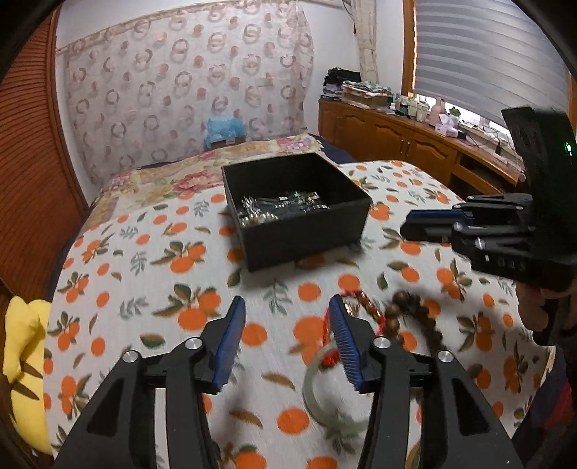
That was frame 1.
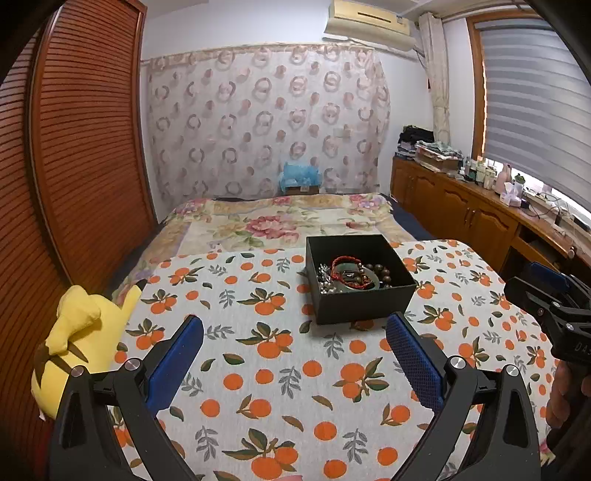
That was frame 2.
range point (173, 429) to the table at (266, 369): 0.128 meters.
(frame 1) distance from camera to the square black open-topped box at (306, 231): 0.197 meters.
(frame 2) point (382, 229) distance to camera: 1.143 meters.
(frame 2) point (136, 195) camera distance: 0.961 meters.
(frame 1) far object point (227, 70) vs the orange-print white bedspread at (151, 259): Point (227, 70).
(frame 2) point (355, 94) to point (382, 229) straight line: 1.454 meters.
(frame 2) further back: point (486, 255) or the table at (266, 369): Point (486, 255).
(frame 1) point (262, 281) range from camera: 0.201 meters.
